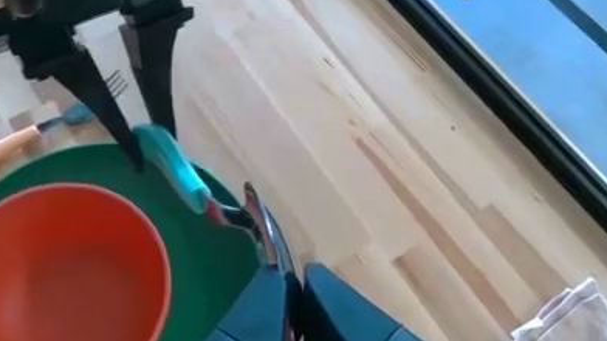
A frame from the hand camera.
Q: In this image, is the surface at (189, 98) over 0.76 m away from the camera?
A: No
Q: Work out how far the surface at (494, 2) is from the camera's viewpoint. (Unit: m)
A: 1.915 m
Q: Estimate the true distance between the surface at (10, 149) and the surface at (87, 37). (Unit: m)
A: 0.145 m
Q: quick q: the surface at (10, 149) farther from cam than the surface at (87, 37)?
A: No
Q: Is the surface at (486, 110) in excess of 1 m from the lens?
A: No
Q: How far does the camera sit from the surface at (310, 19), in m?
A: 0.553 m
